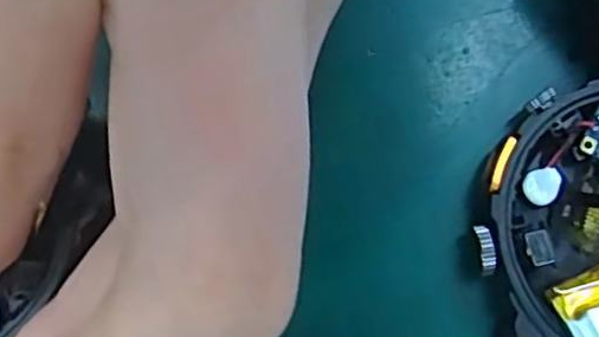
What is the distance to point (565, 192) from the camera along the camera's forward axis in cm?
12.0

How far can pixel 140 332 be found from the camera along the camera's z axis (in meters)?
0.069

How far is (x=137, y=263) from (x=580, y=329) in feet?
0.235

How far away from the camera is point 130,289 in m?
0.070

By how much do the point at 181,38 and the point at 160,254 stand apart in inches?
0.79

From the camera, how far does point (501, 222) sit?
11.5cm

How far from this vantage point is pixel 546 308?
113 mm

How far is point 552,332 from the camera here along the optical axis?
0.370 feet

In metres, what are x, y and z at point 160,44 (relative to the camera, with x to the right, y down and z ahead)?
(-0.013, -0.012, 0.069)

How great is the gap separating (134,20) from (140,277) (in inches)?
0.98

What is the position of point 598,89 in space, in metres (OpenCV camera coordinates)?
(0.049, -0.013, 0.120)

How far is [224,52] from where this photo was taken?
67mm

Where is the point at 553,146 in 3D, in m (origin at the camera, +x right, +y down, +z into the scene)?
(0.042, -0.004, 0.121)

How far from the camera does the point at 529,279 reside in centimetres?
11.4

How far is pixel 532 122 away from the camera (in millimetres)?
122
